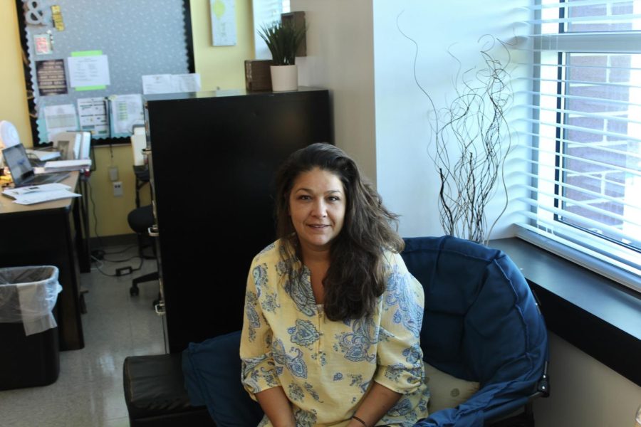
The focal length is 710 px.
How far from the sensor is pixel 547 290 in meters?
2.12

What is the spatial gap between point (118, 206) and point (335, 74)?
140 inches

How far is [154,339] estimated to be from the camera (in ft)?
13.5

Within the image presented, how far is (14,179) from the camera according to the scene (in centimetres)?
445

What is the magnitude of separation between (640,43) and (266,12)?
160 inches

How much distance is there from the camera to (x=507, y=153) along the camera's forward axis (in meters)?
2.54

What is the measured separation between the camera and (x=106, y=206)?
5805 millimetres

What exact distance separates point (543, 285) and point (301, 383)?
80cm

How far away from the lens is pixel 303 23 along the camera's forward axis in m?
3.07

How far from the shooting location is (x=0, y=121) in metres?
5.21

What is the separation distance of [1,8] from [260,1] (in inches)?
77.2

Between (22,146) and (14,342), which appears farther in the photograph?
(22,146)

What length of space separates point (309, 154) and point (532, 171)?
102 cm

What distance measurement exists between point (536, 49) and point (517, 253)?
71 cm

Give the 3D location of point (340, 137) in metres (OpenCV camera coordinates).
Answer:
(0.08, -0.30, 2.82)

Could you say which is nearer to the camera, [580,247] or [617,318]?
[617,318]

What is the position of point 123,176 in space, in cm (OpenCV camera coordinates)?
(-161, -30, 578)

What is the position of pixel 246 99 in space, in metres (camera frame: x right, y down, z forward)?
(-0.28, -0.44, 2.69)

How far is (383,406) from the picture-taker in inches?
76.9

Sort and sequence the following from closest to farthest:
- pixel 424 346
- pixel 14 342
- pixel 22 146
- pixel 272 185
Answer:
pixel 424 346, pixel 272 185, pixel 14 342, pixel 22 146

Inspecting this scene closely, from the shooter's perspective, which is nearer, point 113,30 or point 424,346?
point 424,346

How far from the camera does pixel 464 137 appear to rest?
249 cm

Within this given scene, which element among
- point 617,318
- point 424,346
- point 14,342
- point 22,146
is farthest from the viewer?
point 22,146
